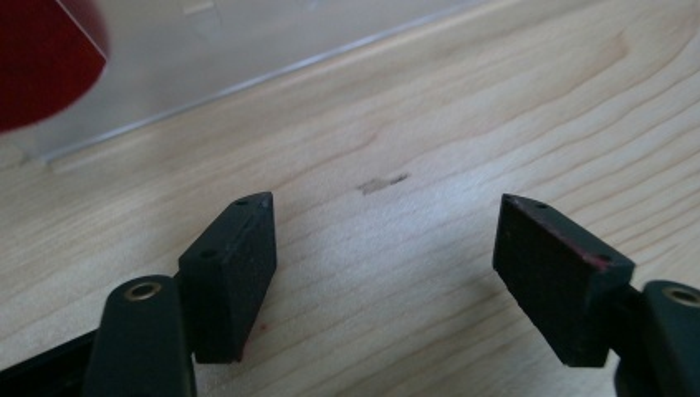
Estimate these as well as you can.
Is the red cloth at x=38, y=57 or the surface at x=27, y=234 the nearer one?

red cloth at x=38, y=57

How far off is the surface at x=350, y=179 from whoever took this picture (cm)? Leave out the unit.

12.8

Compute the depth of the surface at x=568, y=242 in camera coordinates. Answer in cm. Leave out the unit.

6.8

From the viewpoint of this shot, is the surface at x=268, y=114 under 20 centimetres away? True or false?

true

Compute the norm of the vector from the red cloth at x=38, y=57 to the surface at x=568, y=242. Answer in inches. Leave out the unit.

5.3

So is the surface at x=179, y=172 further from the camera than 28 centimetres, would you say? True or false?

false

